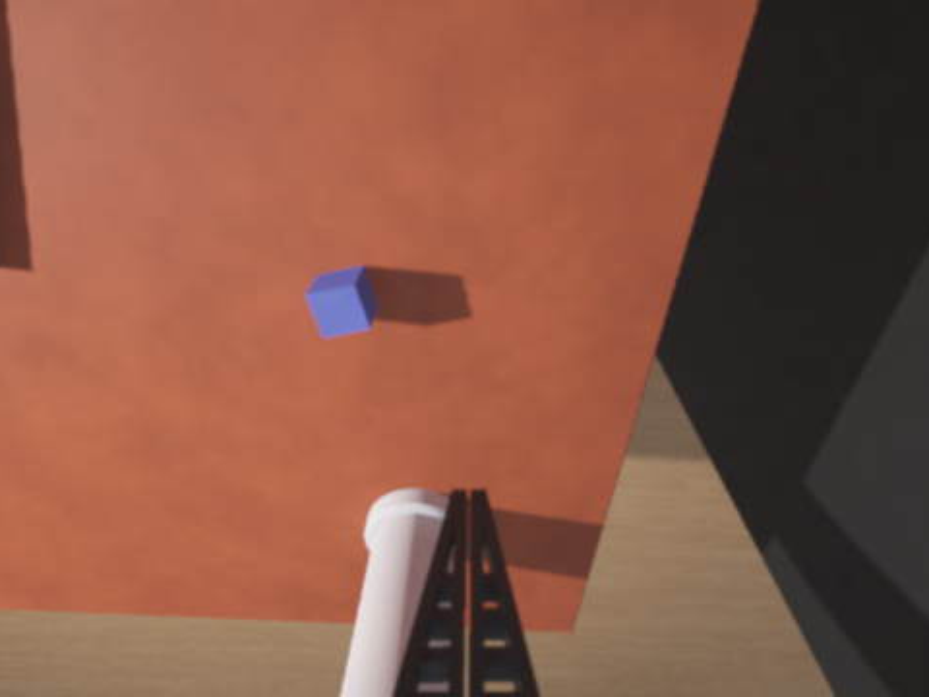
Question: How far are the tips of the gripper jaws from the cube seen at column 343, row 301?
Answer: The fingertips are 235 millimeters from the cube seen at column 343, row 301.

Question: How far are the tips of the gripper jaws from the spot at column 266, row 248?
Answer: The fingertips are 286 millimeters from the spot at column 266, row 248.

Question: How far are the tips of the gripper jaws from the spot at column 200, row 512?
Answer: The fingertips are 448 millimeters from the spot at column 200, row 512.

